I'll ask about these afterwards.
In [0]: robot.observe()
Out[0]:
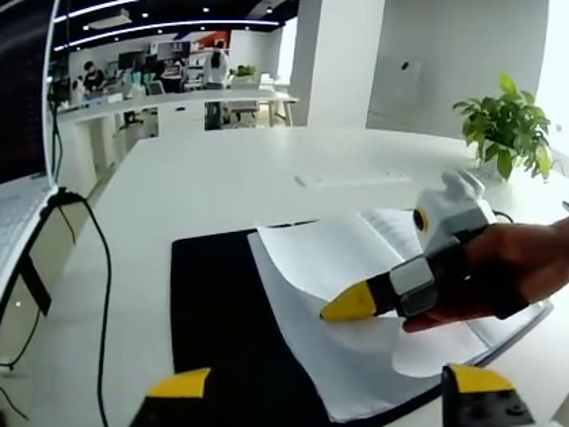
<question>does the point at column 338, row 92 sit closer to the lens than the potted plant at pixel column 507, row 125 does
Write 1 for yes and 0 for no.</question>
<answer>0</answer>
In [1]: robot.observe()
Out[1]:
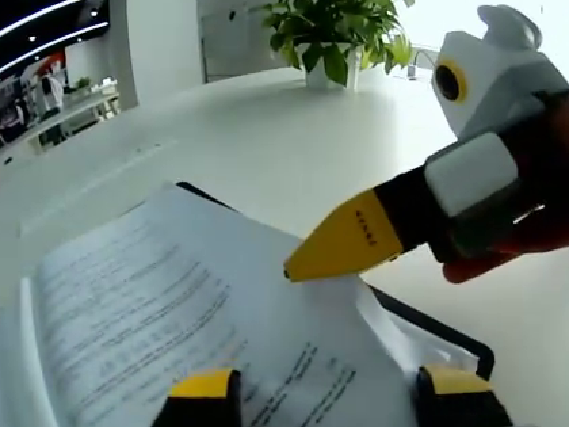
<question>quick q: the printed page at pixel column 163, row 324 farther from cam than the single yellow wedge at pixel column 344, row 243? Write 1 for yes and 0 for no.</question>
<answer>1</answer>
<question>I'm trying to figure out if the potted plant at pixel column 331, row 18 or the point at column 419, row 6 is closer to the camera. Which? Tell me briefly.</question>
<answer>The potted plant at pixel column 331, row 18.</answer>
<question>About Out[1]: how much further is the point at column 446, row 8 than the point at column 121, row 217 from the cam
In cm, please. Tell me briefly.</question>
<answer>122 cm farther.</answer>
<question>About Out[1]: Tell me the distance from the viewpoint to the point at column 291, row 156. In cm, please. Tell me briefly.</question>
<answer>33 cm, roughly.</answer>
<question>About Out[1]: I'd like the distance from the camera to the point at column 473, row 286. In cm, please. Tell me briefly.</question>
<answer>15 cm.</answer>
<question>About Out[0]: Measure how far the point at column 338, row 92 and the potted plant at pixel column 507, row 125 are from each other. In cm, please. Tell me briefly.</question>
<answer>About 237 cm, straight-line.</answer>
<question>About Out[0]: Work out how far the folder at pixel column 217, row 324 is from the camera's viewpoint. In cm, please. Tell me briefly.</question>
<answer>Roughly 27 cm from the viewpoint.</answer>
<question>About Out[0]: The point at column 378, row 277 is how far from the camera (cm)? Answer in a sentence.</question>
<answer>Its depth is about 22 cm.</answer>
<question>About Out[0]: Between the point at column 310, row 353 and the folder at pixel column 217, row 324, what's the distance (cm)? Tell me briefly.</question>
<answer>10 cm or so.</answer>
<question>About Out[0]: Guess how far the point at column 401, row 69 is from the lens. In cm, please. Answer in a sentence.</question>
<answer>Its depth is about 301 cm.</answer>
